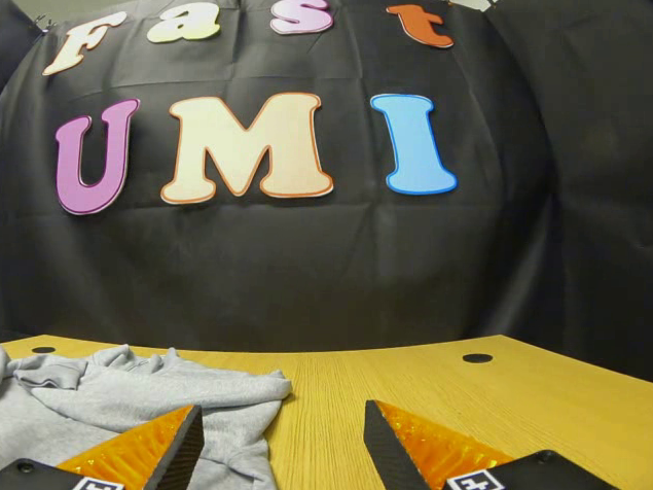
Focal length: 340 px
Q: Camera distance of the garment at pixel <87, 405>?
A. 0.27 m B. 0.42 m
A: A.
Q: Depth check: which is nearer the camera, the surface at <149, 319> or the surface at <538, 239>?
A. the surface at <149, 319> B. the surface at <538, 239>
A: A.
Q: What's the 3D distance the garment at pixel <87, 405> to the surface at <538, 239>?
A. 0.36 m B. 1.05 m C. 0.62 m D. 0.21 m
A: B.
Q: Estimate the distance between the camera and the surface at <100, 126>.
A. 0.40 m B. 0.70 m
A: B.
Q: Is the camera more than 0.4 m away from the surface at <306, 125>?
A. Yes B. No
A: A.
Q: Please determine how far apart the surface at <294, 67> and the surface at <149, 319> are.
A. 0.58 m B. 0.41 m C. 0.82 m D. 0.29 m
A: C.
